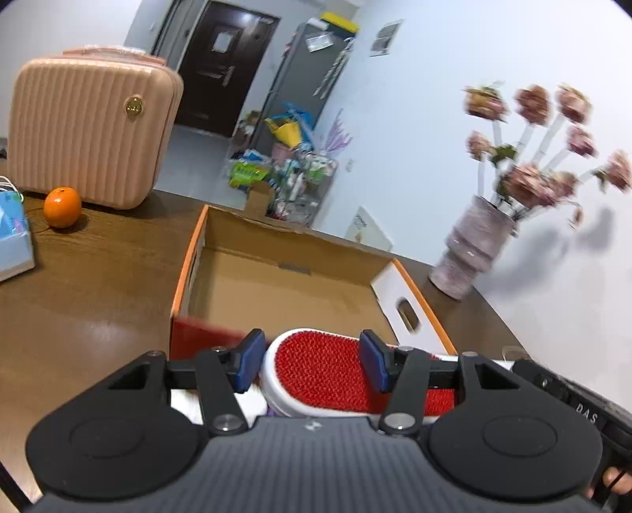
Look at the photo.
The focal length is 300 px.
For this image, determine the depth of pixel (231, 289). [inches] 14.9in
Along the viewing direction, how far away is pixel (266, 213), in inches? 85.5in
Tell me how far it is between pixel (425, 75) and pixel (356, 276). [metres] 1.361m
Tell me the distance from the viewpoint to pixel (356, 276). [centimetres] 51.0cm
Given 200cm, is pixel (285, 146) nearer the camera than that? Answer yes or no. No
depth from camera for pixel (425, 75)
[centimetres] 125.5cm
